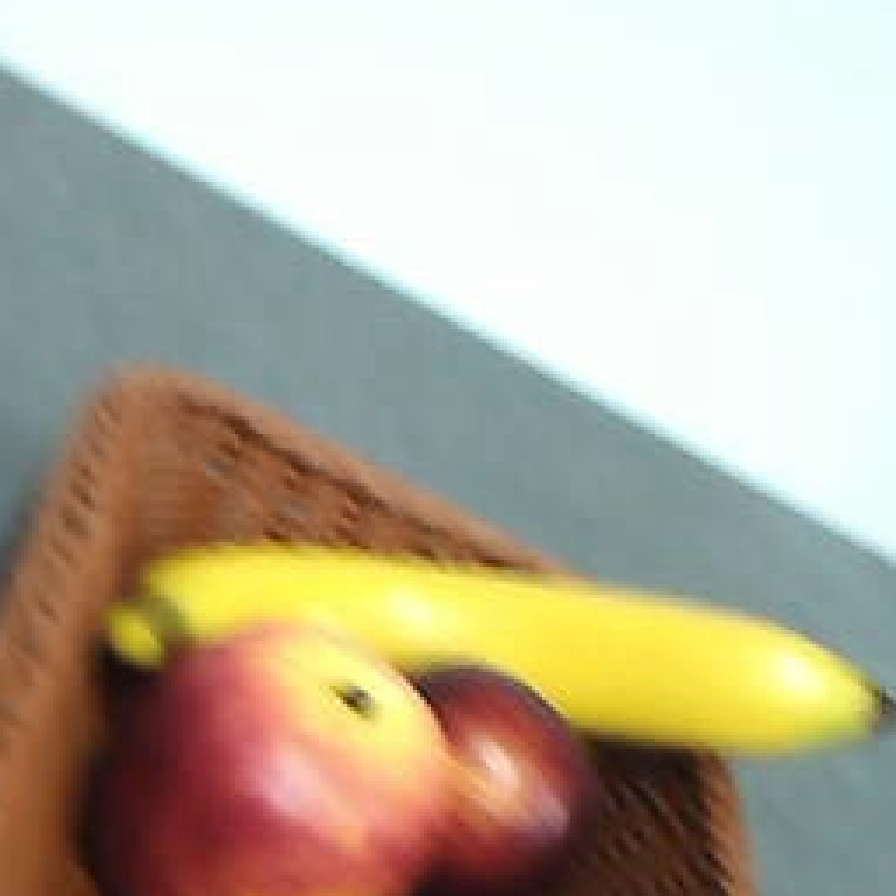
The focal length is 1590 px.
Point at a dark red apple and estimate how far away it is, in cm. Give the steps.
Position in the image: (530, 789)
Edge pixels: (507, 678), (514, 895)
Size in the image = √((514 - 507)² + (895 - 678)²) = 217 px
True size ≈ 5.1 cm
Distance from the camera = focal length · true size / size in the image = 1590 · 5.1 / 217 = 37.4 cm
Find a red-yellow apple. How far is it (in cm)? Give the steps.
Position in the image: (271, 782)
Edge pixels: (130, 706), (410, 892)
Size in the image = √((410 - 130)² + (892 - 706)²) = 336 px
True size ≈ 7.1 cm
Distance from the camera = focal length · true size / size in the image = 1590 · 7.1 / 336 = 33.6 cm
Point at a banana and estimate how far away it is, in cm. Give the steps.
Position in the image: (638, 666)
Edge pixels: (139, 589), (893, 704)
Size in the image = √((893 - 139)² + (704 - 589)²) = 763 px
True size ≈ 19.5 cm
Distance from the camera = focal length · true size / size in the image = 1590 · 19.5 / 763 = 40.6 cm
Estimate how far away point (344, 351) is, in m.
0.657
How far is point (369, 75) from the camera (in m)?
0.682
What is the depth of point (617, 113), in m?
0.686
